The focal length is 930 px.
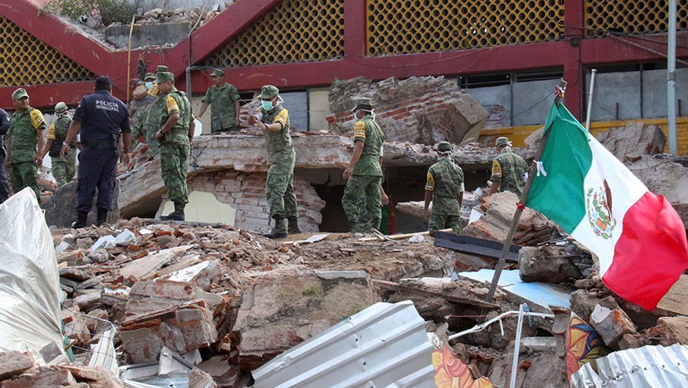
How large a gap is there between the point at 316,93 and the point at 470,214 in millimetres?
6865

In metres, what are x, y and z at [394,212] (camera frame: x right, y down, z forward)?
(0.83, 0.31, 15.12)

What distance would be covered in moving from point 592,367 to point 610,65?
41.2 ft

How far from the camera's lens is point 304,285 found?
544cm

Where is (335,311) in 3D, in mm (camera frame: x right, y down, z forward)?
(-48, 657, 5180)

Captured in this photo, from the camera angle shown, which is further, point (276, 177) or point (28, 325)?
point (276, 177)

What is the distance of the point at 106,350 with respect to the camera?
4.82 metres

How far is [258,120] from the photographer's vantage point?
34.7 ft

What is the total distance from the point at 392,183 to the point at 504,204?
20.7 ft

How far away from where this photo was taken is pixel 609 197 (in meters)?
5.12

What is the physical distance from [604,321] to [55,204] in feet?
26.9

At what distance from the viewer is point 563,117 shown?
5.65m

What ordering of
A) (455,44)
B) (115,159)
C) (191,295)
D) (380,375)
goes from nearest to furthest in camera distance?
1. (380,375)
2. (191,295)
3. (115,159)
4. (455,44)

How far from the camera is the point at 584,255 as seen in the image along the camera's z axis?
6.50 m

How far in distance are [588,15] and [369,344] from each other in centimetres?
1301

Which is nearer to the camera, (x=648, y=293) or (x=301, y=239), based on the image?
(x=648, y=293)

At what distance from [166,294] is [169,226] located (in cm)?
410

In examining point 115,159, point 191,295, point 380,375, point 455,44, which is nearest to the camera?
point 380,375

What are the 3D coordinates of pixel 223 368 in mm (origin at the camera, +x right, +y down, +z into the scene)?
(-651, 942, 5020)

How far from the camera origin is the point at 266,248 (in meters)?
9.37

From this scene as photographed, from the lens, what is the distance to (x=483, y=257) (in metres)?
7.93

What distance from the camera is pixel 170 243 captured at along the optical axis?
28.8 ft
